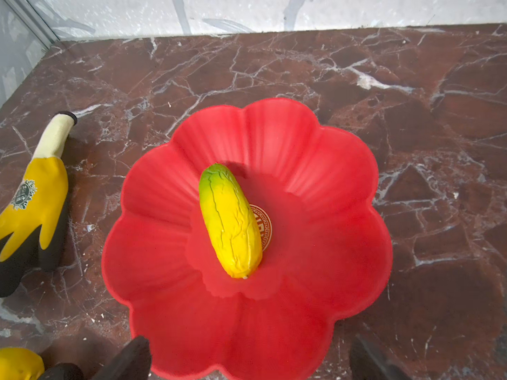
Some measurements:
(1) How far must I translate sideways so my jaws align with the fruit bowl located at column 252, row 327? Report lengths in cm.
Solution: 0.7 cm right
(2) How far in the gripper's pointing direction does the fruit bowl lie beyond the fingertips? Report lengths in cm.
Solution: ~7.7 cm
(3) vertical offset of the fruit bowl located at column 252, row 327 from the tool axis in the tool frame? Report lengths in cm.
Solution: 8.6 cm down
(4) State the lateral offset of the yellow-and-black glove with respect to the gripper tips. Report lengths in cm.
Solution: 26.0 cm left
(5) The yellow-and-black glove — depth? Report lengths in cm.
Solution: ~27.6 cm
